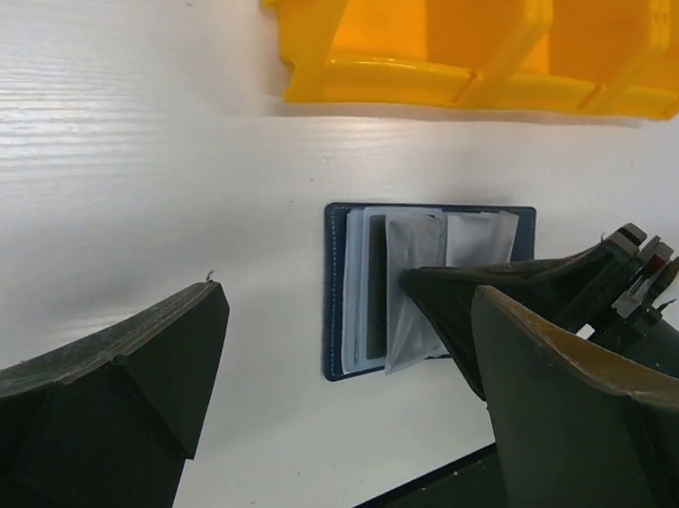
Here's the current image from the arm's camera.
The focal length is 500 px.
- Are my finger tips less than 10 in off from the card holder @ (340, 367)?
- yep
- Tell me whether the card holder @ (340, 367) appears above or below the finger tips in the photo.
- below
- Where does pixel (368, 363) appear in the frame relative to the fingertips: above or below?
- below
